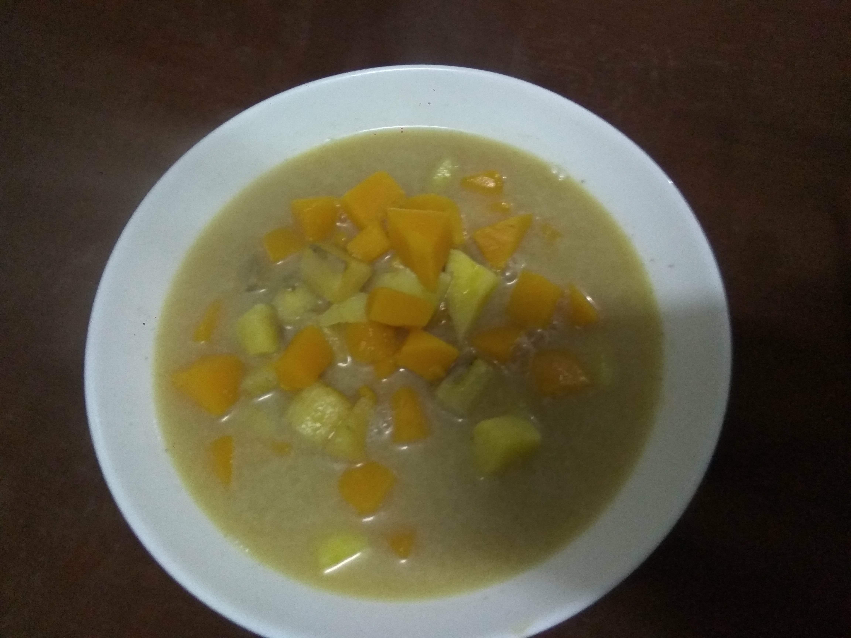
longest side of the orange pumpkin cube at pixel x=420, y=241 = 0.03 m.
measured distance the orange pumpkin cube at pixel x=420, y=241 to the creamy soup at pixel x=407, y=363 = 0.04 m.
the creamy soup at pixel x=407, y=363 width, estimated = 0.16 m.
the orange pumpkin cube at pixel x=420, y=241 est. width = 0.02 m.
